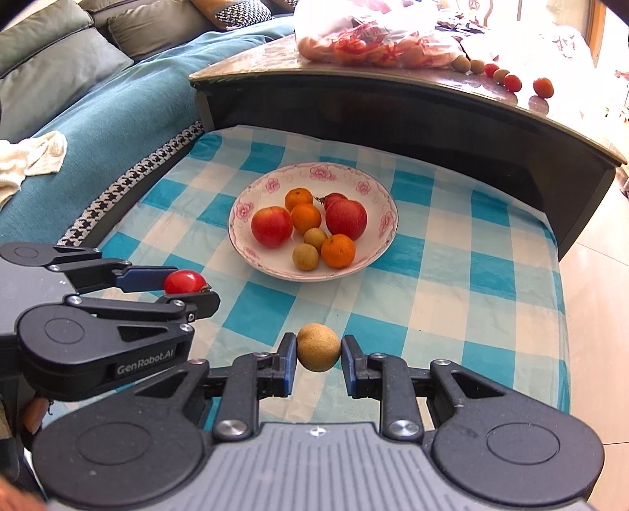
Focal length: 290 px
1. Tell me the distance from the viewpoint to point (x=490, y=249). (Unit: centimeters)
30.4
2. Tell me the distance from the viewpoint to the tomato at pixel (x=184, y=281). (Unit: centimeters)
19.0
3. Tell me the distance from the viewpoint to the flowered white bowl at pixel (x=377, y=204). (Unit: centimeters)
33.1
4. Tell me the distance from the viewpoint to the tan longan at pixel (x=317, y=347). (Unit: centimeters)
13.5
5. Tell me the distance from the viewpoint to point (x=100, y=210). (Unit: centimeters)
30.7
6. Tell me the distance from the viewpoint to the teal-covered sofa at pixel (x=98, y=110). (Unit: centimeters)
31.0
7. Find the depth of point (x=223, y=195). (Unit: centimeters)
38.6
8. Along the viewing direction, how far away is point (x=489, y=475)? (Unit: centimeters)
3.7
